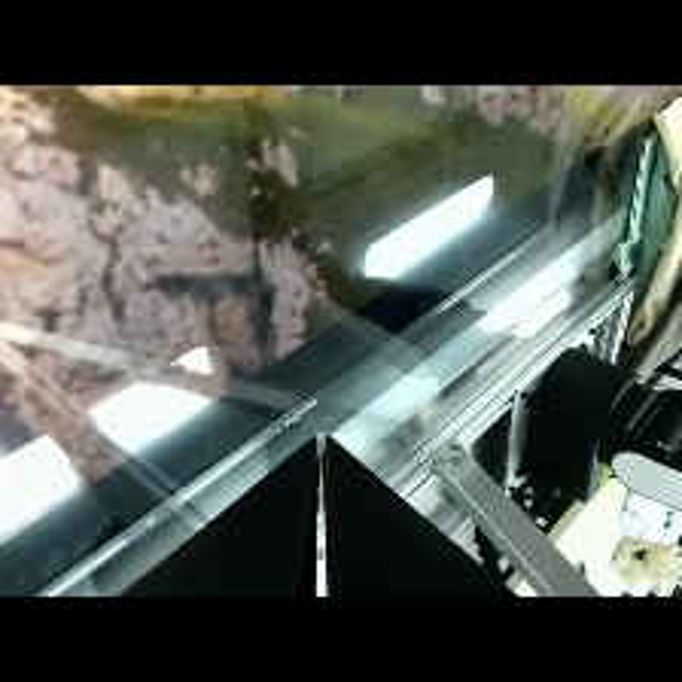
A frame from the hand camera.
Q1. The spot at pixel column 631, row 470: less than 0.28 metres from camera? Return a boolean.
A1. false

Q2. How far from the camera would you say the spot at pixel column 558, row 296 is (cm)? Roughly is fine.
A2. Approximately 71 centimetres.

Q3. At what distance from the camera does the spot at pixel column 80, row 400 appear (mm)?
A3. Somewhere near 345 millimetres.

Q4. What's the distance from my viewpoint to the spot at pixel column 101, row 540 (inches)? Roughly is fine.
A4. That's 16 inches.

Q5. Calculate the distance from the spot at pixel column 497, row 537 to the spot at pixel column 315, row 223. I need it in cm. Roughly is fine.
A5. 28 centimetres

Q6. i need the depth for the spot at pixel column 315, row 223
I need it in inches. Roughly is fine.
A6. Depth: 16 inches.

